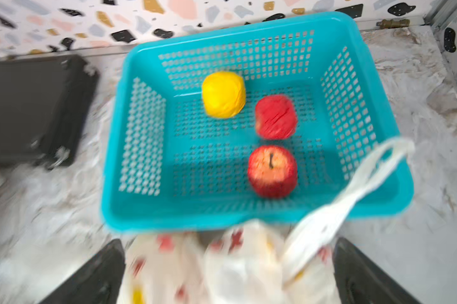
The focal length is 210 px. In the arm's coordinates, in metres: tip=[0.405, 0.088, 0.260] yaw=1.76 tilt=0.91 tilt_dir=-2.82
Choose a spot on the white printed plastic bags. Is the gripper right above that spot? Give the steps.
White printed plastic bags: pixel (226, 272)
Going straight down, the gripper lands at: (249, 242)
Error right in the picture ~ -0.019 m
Error up in the picture ~ -0.022 m
Picture right, in the arm's axes = (cos(yaw), sin(yaw)) = (cos(1.76), sin(1.76)) = (-0.188, 0.982)
Picture up, in the arm's axes = (-sin(yaw), cos(yaw)) = (-0.982, -0.188)
Move = error right * picture right + error up * picture up = -0.019 * (-0.188, 0.982) + (-0.022) * (-0.982, -0.188) = (0.025, -0.015) m
Target = tip + move = (0.405, 0.088) + (0.025, -0.015) = (0.430, 0.073) m
Distance to move = sqrt(0.025**2 + (-0.015)**2) = 0.029 m
Lined up (within 0.02 m)? 0.029 >= 0.02, so no
